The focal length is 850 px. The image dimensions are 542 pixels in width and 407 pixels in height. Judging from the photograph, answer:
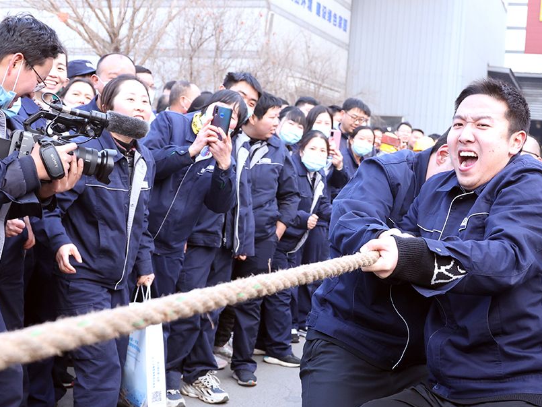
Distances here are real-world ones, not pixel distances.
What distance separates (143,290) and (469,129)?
2.58m

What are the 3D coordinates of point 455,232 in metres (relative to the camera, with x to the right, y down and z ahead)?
(0.63, 0.10, 2.89)

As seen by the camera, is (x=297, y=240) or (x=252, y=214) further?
(x=297, y=240)

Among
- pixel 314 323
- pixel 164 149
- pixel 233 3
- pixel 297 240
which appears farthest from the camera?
pixel 233 3

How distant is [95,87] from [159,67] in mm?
10564

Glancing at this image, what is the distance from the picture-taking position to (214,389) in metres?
5.43

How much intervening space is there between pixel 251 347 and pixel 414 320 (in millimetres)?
3093

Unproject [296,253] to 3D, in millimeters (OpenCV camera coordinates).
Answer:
(229, 443, 7506)

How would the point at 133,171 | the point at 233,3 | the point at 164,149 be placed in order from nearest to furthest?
the point at 133,171, the point at 164,149, the point at 233,3

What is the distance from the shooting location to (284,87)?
684 inches

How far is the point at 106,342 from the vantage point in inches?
159

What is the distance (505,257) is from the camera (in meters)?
2.53

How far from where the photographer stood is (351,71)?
80.3 ft

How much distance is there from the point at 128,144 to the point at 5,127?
0.91 meters

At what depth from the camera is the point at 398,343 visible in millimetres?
3059

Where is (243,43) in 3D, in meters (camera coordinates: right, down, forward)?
(-0.54, -3.17, 17.16)

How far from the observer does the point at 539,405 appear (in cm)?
257

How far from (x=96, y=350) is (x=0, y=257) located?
88 centimetres

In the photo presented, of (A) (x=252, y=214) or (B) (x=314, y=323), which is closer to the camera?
(B) (x=314, y=323)

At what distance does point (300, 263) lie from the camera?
789 centimetres

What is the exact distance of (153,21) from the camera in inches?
604

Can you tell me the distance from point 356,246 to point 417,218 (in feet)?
1.11
